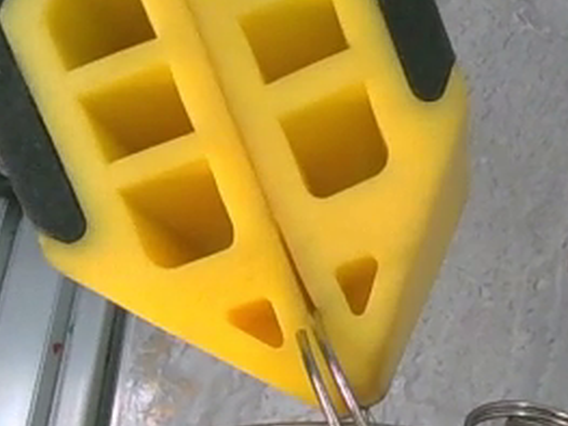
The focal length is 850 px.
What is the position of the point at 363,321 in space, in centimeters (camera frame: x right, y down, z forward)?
(0.9, 1.2, 9.3)

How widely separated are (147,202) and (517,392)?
22.0cm

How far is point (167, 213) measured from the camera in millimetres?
99

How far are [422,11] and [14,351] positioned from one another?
266 mm

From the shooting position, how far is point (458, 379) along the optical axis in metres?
0.290

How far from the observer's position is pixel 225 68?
0.304 feet

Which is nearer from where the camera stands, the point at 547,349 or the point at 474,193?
the point at 547,349

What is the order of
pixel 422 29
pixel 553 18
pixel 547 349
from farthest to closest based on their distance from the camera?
pixel 553 18, pixel 547 349, pixel 422 29

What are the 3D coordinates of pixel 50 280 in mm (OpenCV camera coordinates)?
(-89, 26, 337)

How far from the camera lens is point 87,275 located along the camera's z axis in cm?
9.6

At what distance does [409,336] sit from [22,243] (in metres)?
0.275

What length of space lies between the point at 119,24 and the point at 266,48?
0.018m

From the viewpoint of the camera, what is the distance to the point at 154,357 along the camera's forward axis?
0.311m

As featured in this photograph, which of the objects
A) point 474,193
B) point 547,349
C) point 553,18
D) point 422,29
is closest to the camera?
point 422,29

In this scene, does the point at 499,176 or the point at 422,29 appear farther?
the point at 499,176

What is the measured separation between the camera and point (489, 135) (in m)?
0.349

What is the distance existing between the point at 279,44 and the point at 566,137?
27.5cm

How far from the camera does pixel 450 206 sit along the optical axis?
97 millimetres

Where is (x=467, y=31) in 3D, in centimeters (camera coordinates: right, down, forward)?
(8.5, -8.3, 38.4)

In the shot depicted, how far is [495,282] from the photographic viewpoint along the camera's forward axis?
0.310 metres

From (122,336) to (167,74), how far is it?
238mm

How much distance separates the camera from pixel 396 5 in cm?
9.2
